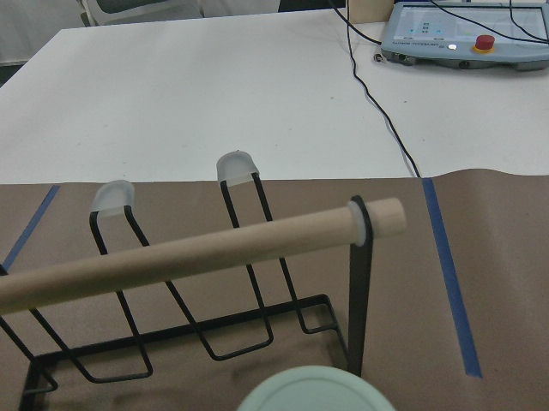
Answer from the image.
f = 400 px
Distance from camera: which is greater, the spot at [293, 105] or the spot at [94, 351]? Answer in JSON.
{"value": "spot at [293, 105]"}

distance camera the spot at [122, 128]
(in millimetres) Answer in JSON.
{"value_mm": 705}

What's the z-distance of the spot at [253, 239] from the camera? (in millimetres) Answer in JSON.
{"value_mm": 142}

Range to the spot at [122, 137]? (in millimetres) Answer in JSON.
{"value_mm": 684}

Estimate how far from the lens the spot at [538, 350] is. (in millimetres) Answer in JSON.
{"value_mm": 276}

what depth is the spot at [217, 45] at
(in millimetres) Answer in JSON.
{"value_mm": 891}

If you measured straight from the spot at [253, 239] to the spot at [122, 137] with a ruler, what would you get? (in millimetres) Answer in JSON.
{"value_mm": 612}

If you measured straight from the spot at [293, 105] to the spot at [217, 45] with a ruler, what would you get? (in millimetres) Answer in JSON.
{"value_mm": 314}

